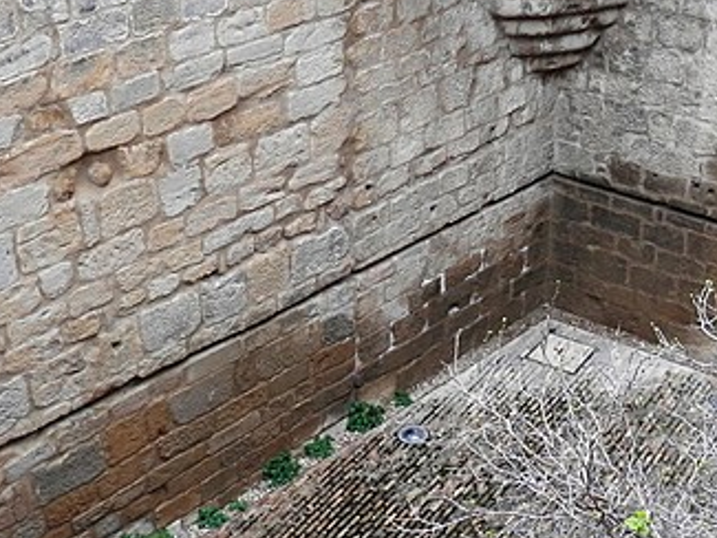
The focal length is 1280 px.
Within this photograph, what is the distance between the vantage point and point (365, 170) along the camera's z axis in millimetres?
6204

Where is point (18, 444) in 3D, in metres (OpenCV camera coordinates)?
(-1.35, 0.70, 5.26)

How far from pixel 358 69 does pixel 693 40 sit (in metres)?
1.89

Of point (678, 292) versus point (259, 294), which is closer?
point (259, 294)

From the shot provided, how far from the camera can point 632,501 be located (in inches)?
197

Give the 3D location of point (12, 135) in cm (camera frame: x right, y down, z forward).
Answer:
(-123, -48, 473)

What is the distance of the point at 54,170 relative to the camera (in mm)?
4921

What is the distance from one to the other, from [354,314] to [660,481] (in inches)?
68.5

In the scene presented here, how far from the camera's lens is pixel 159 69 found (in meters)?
5.10

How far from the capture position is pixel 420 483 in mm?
6203

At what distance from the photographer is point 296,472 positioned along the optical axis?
20.9ft

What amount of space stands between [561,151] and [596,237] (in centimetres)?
55

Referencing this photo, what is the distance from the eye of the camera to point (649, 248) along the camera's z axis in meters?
7.25

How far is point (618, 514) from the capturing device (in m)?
4.80

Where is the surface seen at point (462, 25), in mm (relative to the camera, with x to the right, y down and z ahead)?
(522, -1217, 6351)

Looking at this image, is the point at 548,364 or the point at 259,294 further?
the point at 548,364

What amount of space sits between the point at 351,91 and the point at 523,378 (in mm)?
2122

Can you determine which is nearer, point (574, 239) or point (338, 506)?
point (338, 506)

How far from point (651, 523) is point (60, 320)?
2.44 m

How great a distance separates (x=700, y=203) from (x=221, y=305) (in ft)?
9.12

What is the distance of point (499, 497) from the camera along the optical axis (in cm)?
603
